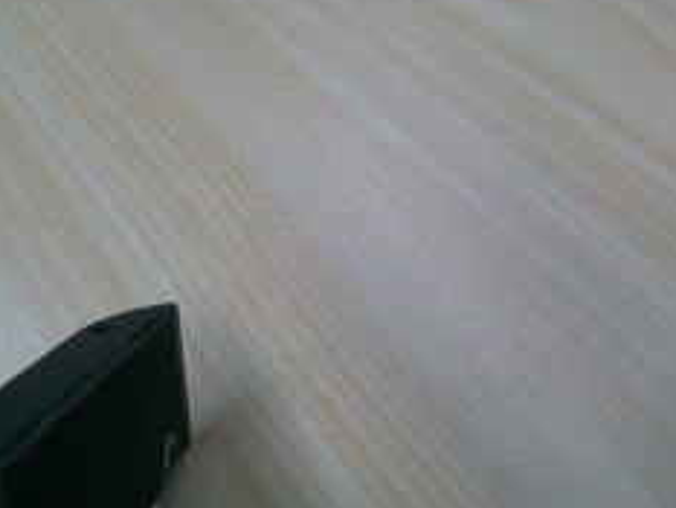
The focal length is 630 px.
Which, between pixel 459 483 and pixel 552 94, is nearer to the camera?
pixel 459 483

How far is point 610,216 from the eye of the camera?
4.36 inches

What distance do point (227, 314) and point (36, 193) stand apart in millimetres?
48

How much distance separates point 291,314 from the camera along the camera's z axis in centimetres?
10.9

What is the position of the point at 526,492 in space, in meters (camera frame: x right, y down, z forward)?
(0.028, 0.035, 0.089)

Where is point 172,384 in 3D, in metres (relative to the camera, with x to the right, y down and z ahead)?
(-0.020, 0.016, 0.081)

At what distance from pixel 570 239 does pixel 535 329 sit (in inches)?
0.75

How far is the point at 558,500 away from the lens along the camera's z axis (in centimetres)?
8.8

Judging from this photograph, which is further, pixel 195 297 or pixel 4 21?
pixel 4 21

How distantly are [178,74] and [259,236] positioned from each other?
4.6 centimetres

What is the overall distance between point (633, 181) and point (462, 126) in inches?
1.37

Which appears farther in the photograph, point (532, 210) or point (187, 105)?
point (187, 105)

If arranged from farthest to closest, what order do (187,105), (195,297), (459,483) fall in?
(187,105) → (195,297) → (459,483)

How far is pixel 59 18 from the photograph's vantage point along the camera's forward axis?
0.502 feet

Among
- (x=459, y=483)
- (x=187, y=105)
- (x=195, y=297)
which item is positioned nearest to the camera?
(x=459, y=483)

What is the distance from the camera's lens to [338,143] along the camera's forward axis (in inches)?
4.96

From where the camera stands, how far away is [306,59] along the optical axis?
0.138 meters

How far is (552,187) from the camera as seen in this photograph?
0.378 feet

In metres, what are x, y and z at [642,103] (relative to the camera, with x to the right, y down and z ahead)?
(0.062, -0.031, 0.123)

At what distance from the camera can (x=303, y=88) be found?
0.441 ft

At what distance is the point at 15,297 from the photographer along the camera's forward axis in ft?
0.385

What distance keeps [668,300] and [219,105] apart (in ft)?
0.311

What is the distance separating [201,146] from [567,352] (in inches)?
3.15
